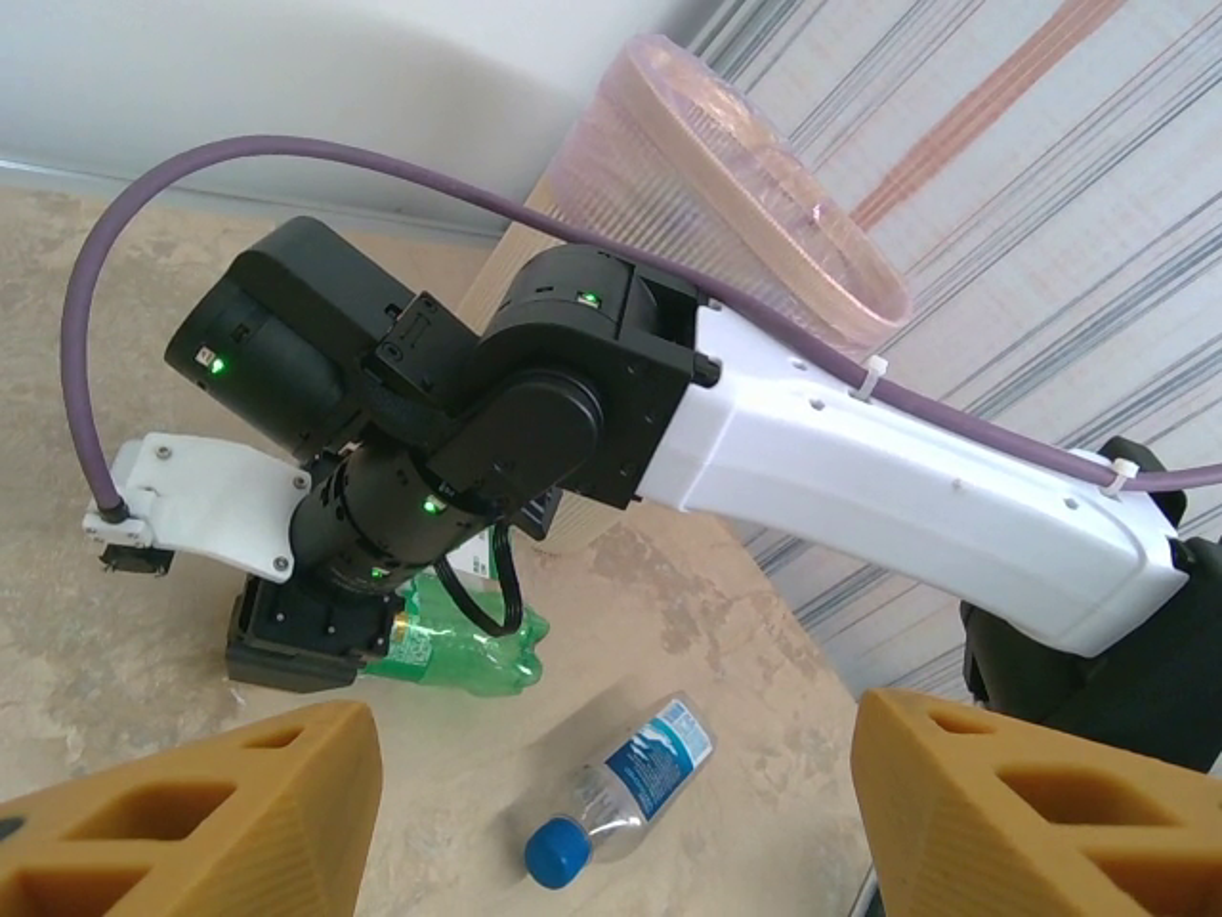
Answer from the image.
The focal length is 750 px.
**Check whether the blue cap measures more than 2.6 in from side to side. (yes/no)**
No.

**If you measured straight from the blue cap at (558,849) to the yellow-capped green bottle at (440,648) with a ruler, what would you get? Answer in a sentence.**
The estimated distance from the yellow-capped green bottle at (440,648) to the blue cap at (558,849) is 4.8 in.

**Camera-to-blue cap range? Answer in a sentence.**
The z-distance from the camera to the blue cap is 15.2 in.

